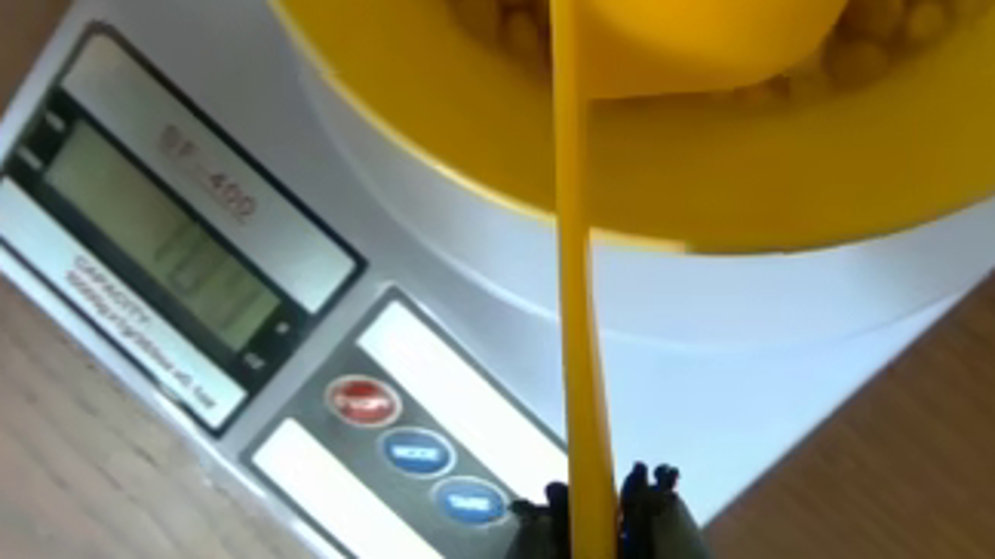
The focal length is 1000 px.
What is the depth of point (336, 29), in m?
0.117
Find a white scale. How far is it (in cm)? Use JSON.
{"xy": [302, 293], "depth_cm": 19.0}
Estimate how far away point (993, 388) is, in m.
0.196
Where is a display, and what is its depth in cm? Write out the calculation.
Location: (201, 274)
Endpoints: (62, 148), (258, 325)
Size in pixels = sqrt((258 - 62)^2 + (325 - 148)^2) = 264 px
Actual size: about 5.1 cm
Depth = focal length * actual size / size in pixels = 1000 * 5.1 / 264 = 19.3 cm
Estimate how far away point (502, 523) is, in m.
0.195
